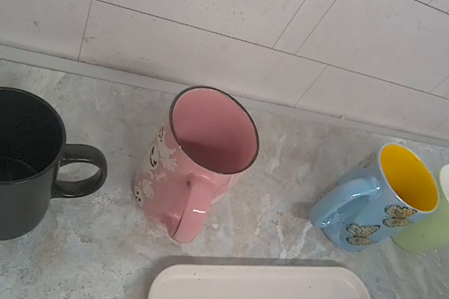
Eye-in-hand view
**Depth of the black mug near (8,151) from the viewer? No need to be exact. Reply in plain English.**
Roughly 0.36m from the viewpoint.

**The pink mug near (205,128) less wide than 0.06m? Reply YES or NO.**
NO

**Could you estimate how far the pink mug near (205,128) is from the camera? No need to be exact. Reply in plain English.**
The depth is 0.40m.

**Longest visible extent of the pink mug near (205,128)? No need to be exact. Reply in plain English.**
Best guess, 0.13m.

